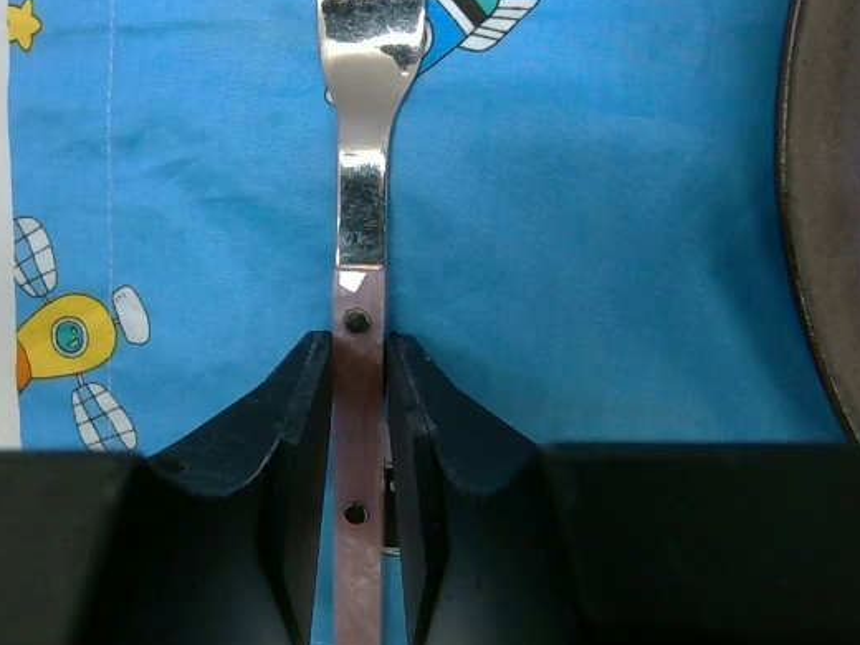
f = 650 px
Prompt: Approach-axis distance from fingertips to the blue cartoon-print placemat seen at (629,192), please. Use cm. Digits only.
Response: 1.4

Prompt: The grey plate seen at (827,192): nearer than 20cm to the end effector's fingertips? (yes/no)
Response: yes

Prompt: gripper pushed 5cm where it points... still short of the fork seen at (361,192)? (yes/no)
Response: no

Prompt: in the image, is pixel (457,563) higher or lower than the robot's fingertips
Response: lower

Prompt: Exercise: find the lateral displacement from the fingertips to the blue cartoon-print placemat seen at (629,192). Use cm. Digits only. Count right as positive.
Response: 5.5

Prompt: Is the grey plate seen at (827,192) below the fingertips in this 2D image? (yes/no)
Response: no

